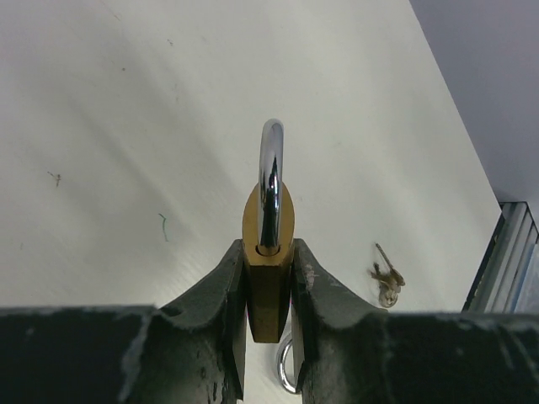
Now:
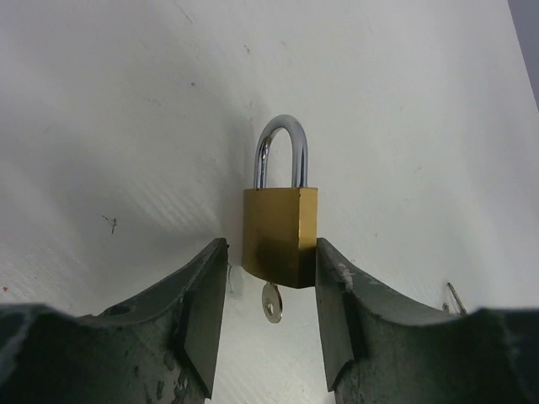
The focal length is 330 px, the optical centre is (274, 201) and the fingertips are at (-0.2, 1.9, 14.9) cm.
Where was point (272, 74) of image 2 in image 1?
[193, 63]
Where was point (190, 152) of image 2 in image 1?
[124, 124]
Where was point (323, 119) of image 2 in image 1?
[243, 100]
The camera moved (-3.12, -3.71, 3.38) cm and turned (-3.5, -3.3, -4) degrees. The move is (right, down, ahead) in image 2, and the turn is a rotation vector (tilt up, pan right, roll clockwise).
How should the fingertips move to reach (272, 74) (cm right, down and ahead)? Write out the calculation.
Same point in image 1: (193, 63)
Lens distortion: small
Corrected for the turn = (193, 63) rotated by (3.5, 3.3, 4) degrees = (222, 36)
Disparity in x = 222 - 272 = -50 px
Pixels from centre = 222 - 274 = -52 px
Depth = (focal length · move right - pixels from centre · move ahead) / disparity = (330 · (-3.12) - (-52) · 3.38) / (-50) = (-1029.6 - (-175.76)) / (-50) = -853.84 / (-50) = 17.1 cm
Right of the camera = (x - centre x) · depth / focal length = (272 - 274) · 17.1 / 330 = -0.1 cm
Down from the camera = (y - centre y) · depth / focal length = (74 - 201) · 17.1 / 330 = -6.6 cm
Offset = (right, down, depth) - fingertips = (-0.1, -6.6, 17.1) - (-0.2, 1.9, 14.9) = (0.1, -8.5, 2.2) cm
Would the fingertips close on that exact spot? no
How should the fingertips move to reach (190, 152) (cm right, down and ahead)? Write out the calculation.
Same point in image 1: (124, 124)
Lens distortion: small
Corrected for the turn = (124, 124) rotated by (3.5, 3.3, 4) degrees = (150, 95)
Disparity in y = 95 - 152 = -57 px
Pixels from centre = 95 - 201 = -106 px
Depth = (focal length · move down - pixels from centre · move ahead) / disparity = (330 · (-3.71) - (-106) · 3.38) / (-57) = (-1224.3 - (-358.28)) / (-57) = -866.02 / (-57) = 15.2 cm
Right of the camera = (x - centre x) · depth / focal length = (190 - 274) · 15.2 / 330 = -3.9 cm
Down from the camera = (y - centre y) · depth / focal length = (152 - 201) · 15.2 / 330 = -2.3 cm
Offset = (right, down, depth) - fingertips = (-3.9, -2.3, 15.2) - (-0.2, 1.9, 14.9) = (-3.7, -4.2, 0.3) cm
Would the fingertips close on that exact spot? no
